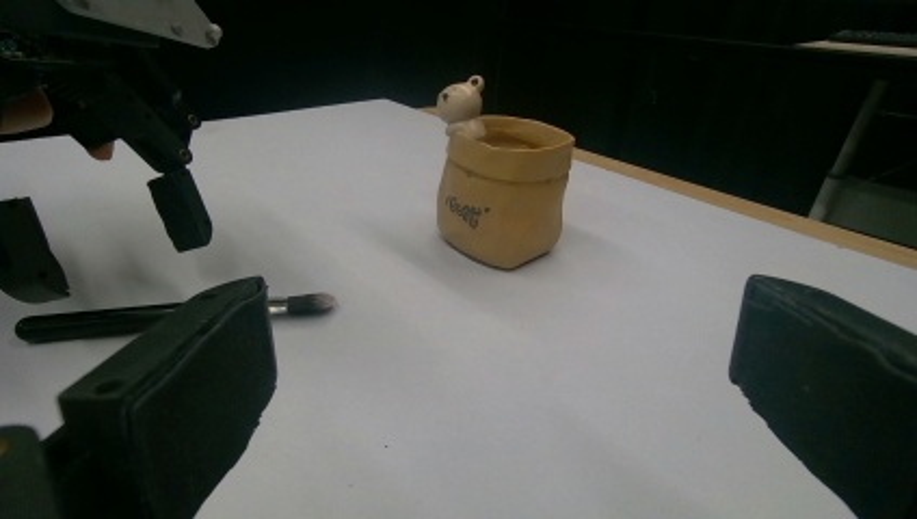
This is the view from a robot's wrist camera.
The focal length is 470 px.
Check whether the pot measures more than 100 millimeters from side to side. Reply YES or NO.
NO

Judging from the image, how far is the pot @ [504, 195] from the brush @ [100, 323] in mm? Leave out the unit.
215

